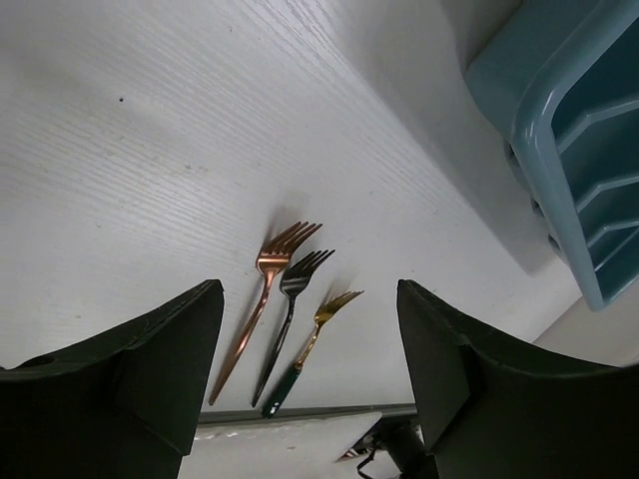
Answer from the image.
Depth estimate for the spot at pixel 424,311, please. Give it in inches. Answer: 4.1
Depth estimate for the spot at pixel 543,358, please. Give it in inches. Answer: 2.8
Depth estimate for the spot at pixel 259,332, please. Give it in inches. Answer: 13.0
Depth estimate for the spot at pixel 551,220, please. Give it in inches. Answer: 10.3
